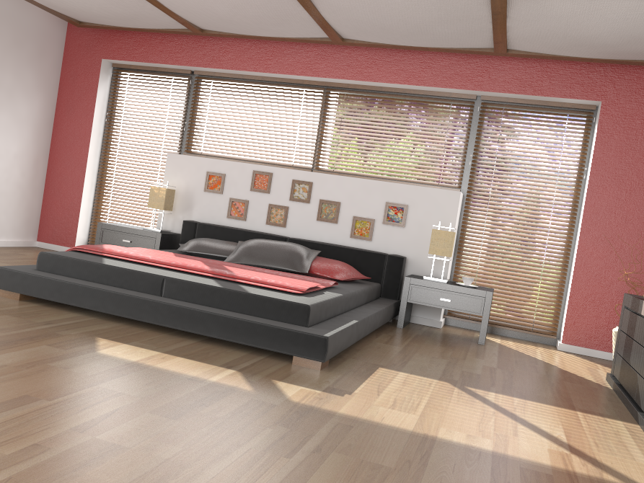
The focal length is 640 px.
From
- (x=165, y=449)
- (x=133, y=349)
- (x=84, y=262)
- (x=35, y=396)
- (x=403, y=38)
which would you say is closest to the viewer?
(x=165, y=449)

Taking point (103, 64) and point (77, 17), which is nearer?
point (77, 17)

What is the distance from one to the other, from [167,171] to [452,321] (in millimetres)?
3120

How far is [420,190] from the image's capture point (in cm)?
566

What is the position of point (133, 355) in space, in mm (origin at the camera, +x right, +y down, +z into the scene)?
(-918, 552, 3088)

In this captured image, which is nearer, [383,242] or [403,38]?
[403,38]

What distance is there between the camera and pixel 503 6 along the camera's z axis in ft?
14.0

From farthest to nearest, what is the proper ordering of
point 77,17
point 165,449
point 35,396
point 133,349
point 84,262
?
1. point 77,17
2. point 84,262
3. point 133,349
4. point 35,396
5. point 165,449

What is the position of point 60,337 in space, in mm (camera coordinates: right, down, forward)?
(-1324, 483, 3204)

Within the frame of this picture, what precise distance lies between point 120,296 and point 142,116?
11.6 ft

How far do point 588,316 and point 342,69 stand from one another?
3056 millimetres

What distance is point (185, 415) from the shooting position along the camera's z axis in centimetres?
236

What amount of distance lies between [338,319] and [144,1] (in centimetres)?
326

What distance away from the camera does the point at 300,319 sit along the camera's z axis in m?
3.55

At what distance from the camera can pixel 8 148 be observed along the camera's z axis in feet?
20.7

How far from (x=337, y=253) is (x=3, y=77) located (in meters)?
3.67

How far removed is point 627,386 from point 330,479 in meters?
2.54

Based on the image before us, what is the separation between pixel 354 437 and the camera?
242cm

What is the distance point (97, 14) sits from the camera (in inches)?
227

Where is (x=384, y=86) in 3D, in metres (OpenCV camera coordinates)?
(0.58, -1.46, 5.99)

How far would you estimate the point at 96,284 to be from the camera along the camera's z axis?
3854 millimetres

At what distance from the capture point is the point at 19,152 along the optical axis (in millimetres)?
6449

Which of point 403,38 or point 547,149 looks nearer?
point 403,38
